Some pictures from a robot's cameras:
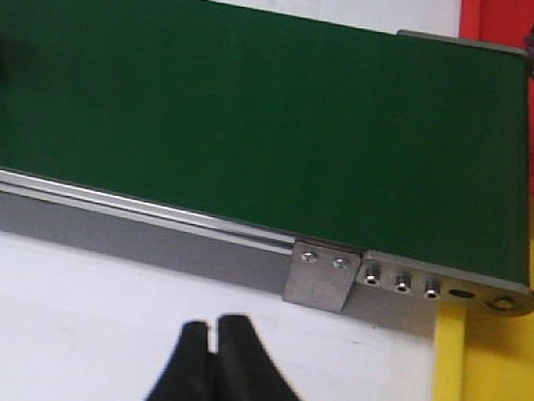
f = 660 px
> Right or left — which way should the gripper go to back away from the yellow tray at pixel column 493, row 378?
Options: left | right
left
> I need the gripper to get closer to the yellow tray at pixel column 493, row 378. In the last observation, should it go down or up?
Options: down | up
down
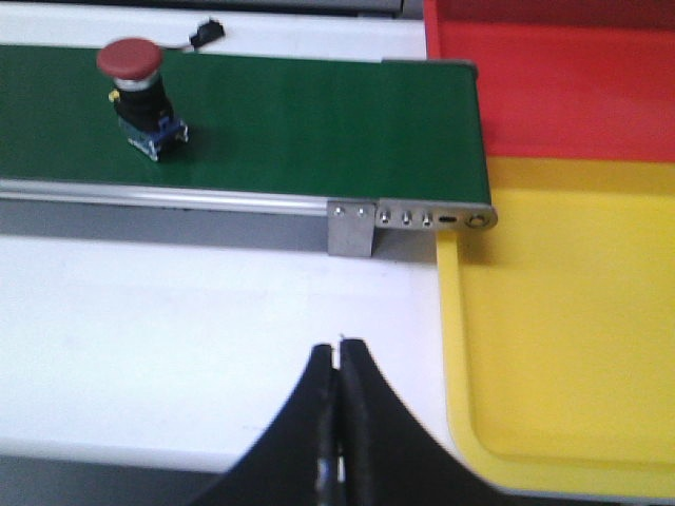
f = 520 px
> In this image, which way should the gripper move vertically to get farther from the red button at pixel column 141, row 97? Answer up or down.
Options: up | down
down
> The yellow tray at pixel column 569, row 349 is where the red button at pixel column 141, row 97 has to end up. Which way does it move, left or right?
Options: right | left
right
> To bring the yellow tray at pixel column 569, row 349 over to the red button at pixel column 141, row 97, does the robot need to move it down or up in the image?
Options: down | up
up
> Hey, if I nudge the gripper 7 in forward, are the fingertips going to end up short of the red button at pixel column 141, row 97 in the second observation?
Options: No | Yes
Yes
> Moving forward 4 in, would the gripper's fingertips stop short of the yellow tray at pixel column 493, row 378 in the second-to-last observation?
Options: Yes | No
Yes
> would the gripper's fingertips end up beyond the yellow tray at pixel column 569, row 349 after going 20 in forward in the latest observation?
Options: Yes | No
Yes
